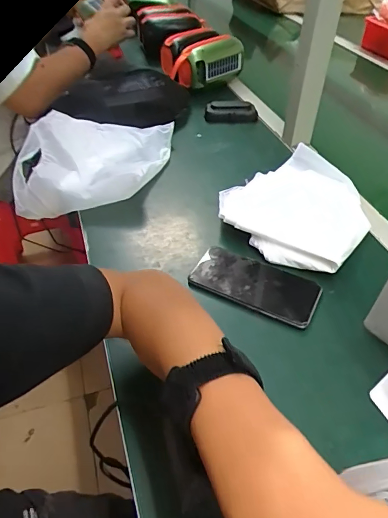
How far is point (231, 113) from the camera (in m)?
0.815
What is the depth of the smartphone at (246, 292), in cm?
49.6
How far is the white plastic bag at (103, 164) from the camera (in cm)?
68.8
